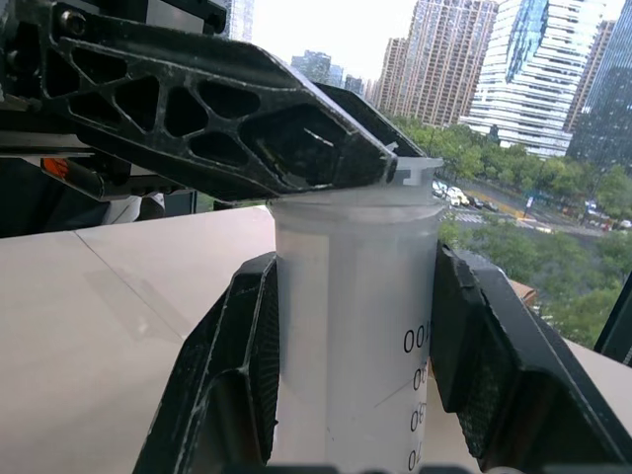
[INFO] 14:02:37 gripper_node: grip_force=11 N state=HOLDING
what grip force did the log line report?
11 N
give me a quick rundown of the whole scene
Black gripper jaws are holding a translucent plastic container with dark printed markings, close to the camera. A second black part with triangular cutouts reaches in from the upper left and touches the container's top. Behind it are a pale tiled surface and a view of trees, a road with parked cars and tall city buildings.
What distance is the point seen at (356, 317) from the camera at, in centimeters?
~8 cm
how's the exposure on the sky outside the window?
Overexposed, nearly pure white
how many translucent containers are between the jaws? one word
One
